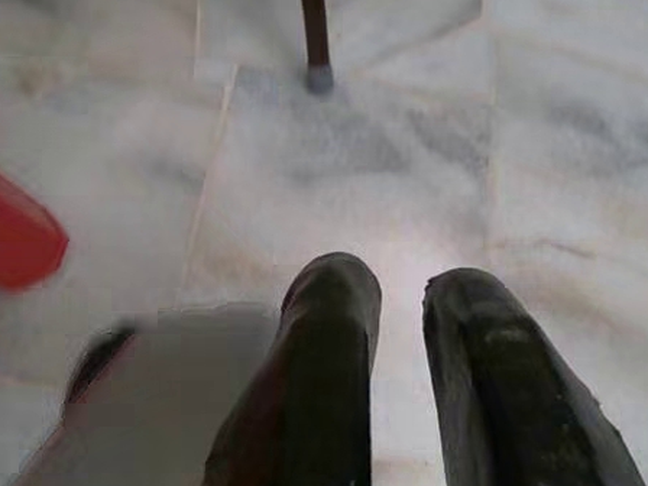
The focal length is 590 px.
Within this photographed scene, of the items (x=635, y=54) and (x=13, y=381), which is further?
(x=635, y=54)

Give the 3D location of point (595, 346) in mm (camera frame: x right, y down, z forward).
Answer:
(259, 99, 540)

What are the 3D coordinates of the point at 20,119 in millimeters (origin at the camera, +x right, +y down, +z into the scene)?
(-300, -122, 604)

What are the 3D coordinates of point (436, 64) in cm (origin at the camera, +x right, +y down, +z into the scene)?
(12.2, -19.4, 63.4)

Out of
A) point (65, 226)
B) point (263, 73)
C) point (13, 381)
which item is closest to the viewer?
point (13, 381)

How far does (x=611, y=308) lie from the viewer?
0.552 meters

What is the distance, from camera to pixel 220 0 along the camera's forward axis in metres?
0.655

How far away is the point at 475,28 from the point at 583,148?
0.596ft

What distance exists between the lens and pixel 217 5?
653mm

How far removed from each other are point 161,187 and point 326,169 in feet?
0.529

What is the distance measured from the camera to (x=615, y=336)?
1.783 ft

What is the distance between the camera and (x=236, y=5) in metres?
0.653

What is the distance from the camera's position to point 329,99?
0.616 m

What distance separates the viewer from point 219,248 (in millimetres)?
561

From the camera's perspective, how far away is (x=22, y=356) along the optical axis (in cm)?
52.5

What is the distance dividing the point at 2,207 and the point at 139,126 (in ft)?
0.555

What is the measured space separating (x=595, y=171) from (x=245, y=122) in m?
0.369

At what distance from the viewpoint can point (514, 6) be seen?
0.665 meters

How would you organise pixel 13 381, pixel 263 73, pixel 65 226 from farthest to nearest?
pixel 263 73, pixel 65 226, pixel 13 381

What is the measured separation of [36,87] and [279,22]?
25.8cm

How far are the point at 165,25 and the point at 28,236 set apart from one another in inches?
10.91

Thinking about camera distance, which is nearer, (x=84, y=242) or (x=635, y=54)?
(x=84, y=242)
